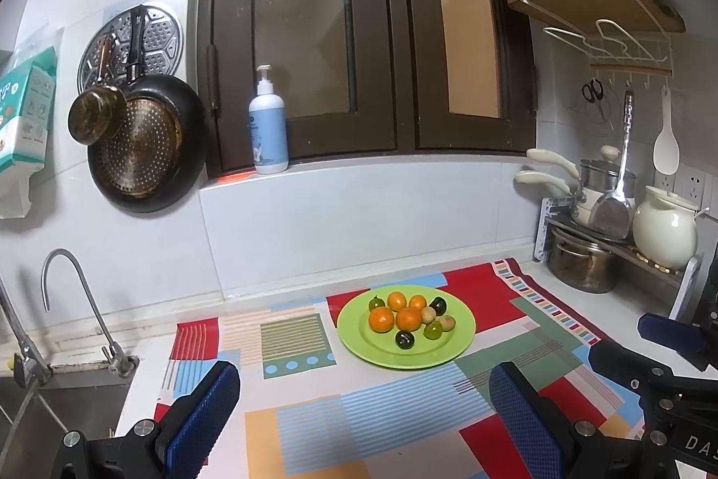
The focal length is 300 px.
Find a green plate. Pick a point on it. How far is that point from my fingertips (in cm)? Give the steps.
Where the fingertips would meet: at (363, 356), depth ≈ 13.1 cm
Green plate: at (380, 349), depth ≈ 43.3 cm
Forward = object depth − fingertip depth = 43.3 − 13.1 = 30.2 cm
Right of the fingertips ≈ 2.4 cm
Down from the fingertips ≈ 6.9 cm
Distance = √(forward² + right² + down²) = √(30.2² + 2.4² + 6.9²) = 31.1 cm
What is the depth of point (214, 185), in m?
0.435
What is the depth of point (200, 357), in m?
0.428
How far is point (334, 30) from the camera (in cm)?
43.0
